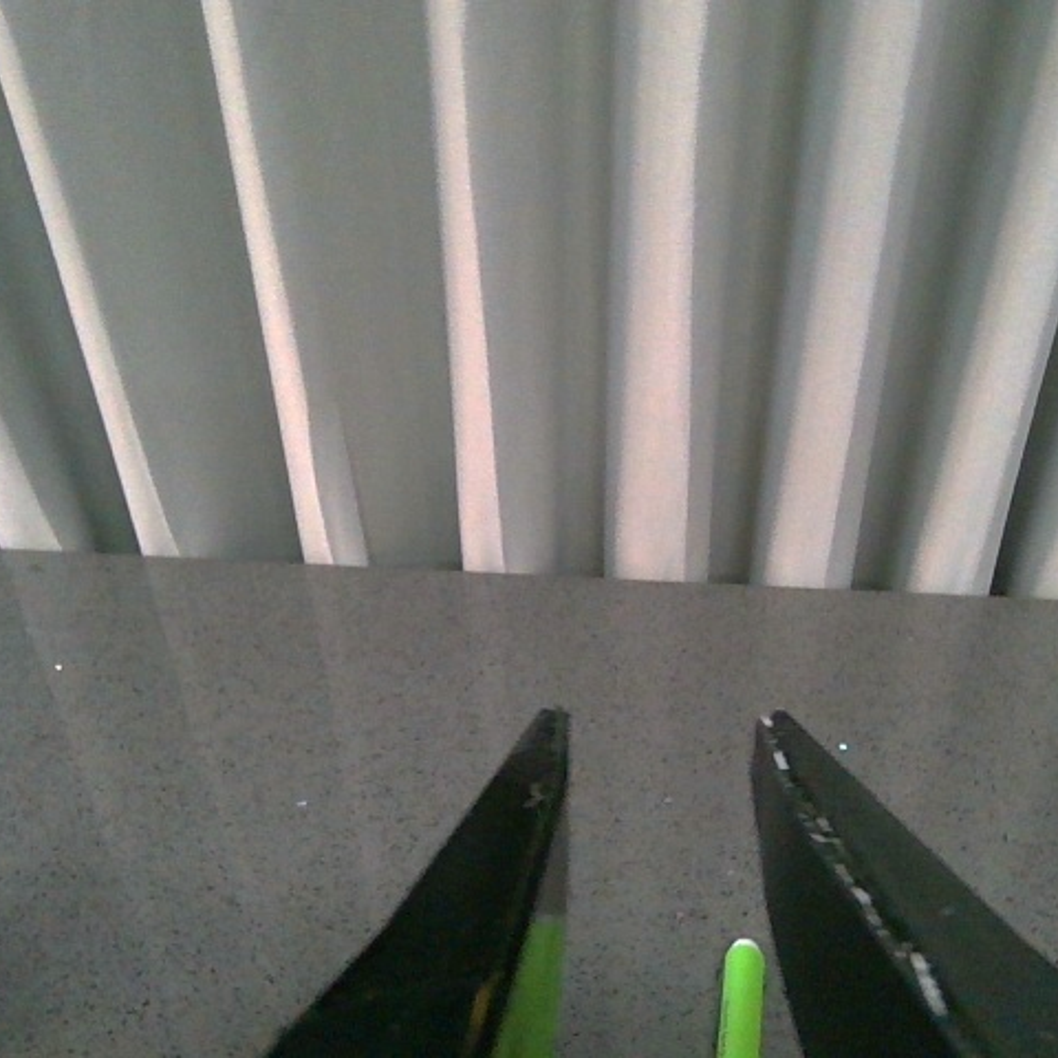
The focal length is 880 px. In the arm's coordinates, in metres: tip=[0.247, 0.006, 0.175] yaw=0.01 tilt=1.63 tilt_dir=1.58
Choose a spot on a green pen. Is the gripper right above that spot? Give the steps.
Green pen: at (743, 968)
Going straight down, the gripper lands: below the image
Gap right in the image: about 0.056 m
Gap up in the image: about 0.163 m
Image right, in the arm's axes = (cos(yaw), sin(yaw)) = (cos(0.01), sin(0.01)) = (1.000, 0.010)
Image up, in the arm's axes = (-sin(yaw), cos(yaw)) = (-0.010, 1.000)
Move = gap right * image right + gap up * image up = 0.056 * (1.000, 0.010) + 0.163 * (-0.010, 1.000) = (0.054, 0.164) m
Goal = tip + move = (0.247, 0.006) + (0.054, 0.164) = (0.301, 0.170) m
Length of the move = sqrt(0.054^2 + 0.164^2) = 0.173 m
Lined up (within 0.02 m)? 0.173 >= 0.02, so no
